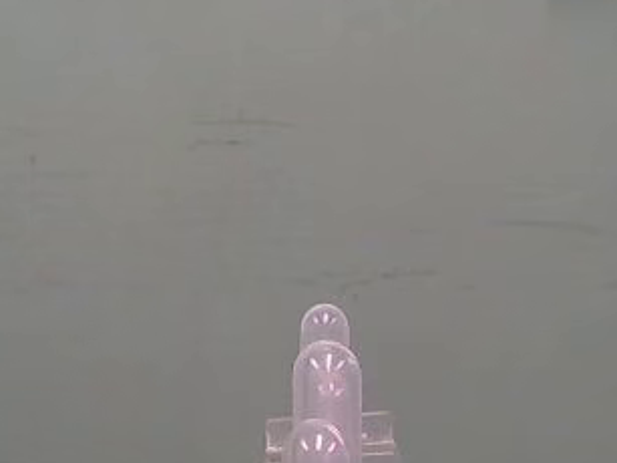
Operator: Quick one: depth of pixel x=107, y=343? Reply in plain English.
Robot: The depth of pixel x=107, y=343 is 72.1 centimetres.
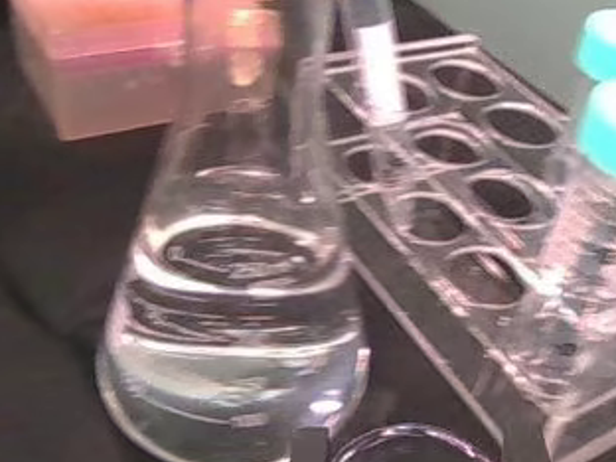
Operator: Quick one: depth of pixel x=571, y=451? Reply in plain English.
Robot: The depth of pixel x=571, y=451 is 24.8 centimetres.
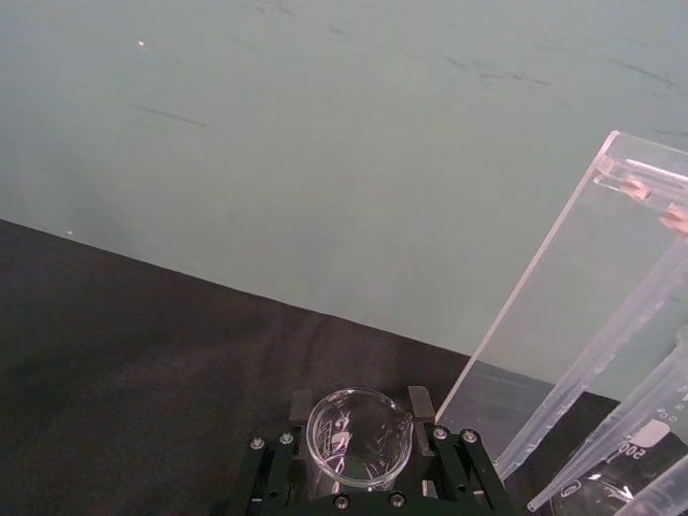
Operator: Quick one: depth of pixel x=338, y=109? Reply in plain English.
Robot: The depth of pixel x=338, y=109 is 57.5 centimetres.
